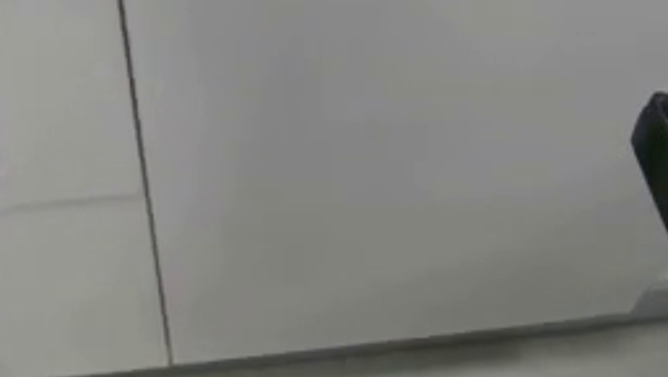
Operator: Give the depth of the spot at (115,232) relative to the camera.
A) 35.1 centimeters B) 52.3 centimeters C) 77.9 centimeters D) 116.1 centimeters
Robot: B)
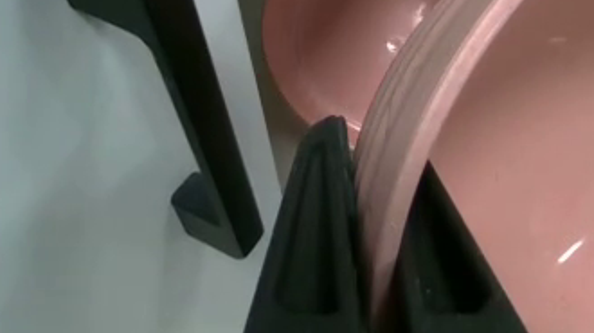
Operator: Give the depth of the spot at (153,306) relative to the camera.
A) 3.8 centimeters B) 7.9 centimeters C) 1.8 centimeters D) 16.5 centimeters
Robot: D)
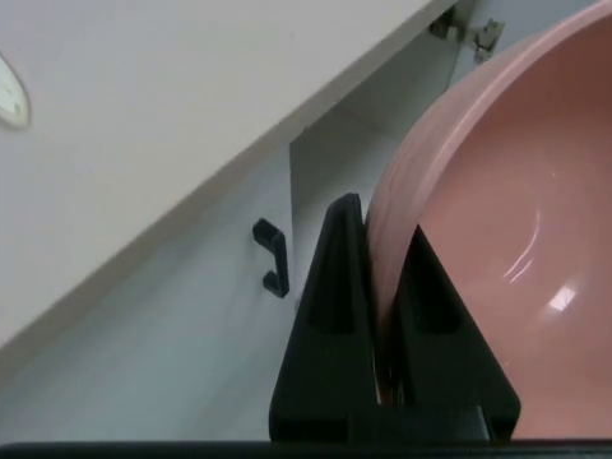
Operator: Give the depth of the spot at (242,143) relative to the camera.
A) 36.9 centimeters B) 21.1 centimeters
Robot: B)
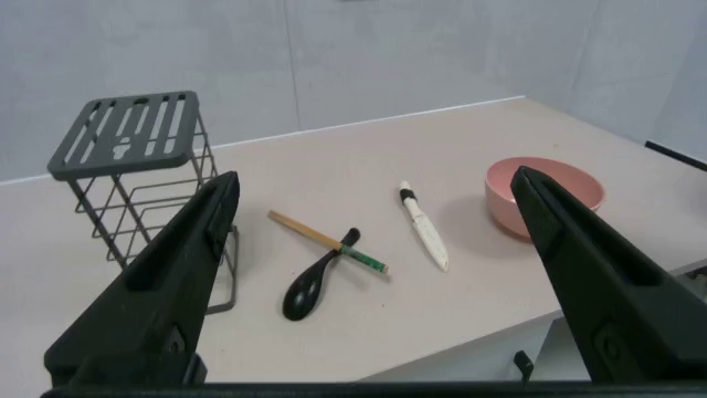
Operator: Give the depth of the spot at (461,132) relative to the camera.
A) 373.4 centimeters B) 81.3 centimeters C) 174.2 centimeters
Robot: B)
